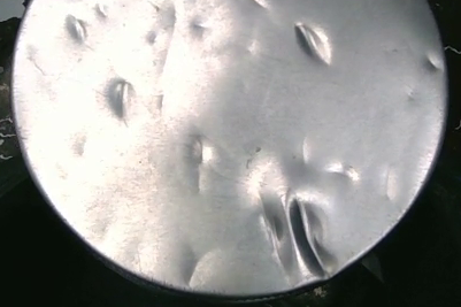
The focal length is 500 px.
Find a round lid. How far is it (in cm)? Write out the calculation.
Pixel: (230, 66)
Edges: (13, 89), (446, 89)
Span in the image = 446 - 13 = 433 px
True span ≈ 7.9 cm
Depth = focal length · true span / span in the image = 500 · 7.9 / 433 = 9.1 cm
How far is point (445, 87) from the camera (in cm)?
9.2
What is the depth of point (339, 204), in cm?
8.4
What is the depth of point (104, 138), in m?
0.086
